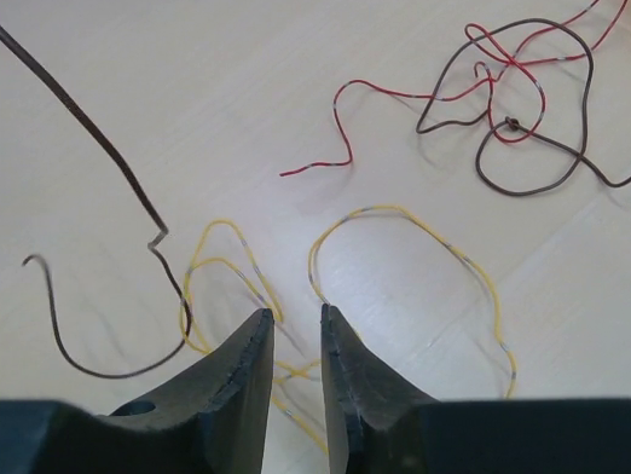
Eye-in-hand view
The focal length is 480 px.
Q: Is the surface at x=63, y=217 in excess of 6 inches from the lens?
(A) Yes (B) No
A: A
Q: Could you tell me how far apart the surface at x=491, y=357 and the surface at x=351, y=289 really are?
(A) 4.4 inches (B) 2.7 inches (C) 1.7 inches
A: B
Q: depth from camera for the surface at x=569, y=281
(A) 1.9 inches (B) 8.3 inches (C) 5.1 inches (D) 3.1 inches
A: B
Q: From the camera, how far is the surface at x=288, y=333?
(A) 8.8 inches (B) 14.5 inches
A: A
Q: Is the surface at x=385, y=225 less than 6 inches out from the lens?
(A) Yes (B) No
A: B
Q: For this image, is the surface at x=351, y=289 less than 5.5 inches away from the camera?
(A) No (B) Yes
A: A
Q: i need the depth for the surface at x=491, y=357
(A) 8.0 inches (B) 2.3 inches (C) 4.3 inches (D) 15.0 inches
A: A
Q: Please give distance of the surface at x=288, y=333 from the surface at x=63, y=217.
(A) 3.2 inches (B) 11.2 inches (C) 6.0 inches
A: C
